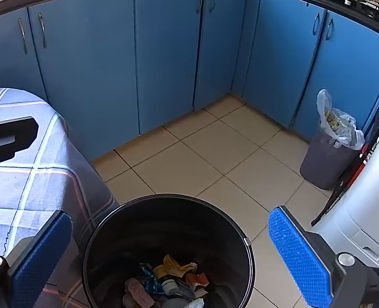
Q1. Which is closer to where the photo was taken from, the grey-blue checked tablecloth @ column 19, row 172 or the tiled floor @ column 209, row 156?
A1. grey-blue checked tablecloth

Q2. distance camera the black round trash bin @ column 168, row 272
Answer in millimeters. A rough figure will do. Just the number.
A2. 448

Q3. Q: distance between the plastic liner @ column 328, row 149 and the spot at pixel column 198, row 203, in millimeters? A rough figure will do. Just the number.
A3. 828

Q4. In terms of depth, which comes first from the camera: the plastic liner @ column 328, row 149 or the spot at pixel column 222, row 118?
A4. plastic liner @ column 328, row 149

